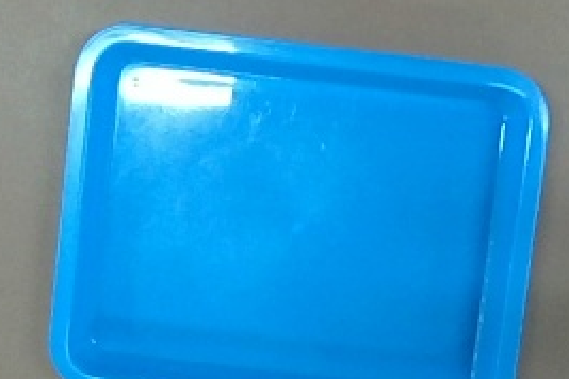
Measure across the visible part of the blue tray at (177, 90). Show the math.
Real size ≈ 33.1 cm
Edge pixels: (62, 203), (530, 257)
Apparent size = sqrt((530 - 62)^2 + (257 - 203)^2) = 471 px
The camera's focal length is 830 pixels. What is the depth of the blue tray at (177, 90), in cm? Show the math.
Depth = focal length * real size / apparent size = 830 * 33.1 / 471 = 58.3 cm
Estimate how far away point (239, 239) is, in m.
0.609
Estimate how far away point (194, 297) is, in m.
0.610
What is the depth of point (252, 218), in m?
0.608
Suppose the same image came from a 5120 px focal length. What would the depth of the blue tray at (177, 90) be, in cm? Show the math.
Depth = focal length * real size / apparent size = 5120 * 33.1 / 471 = 359.8 cm
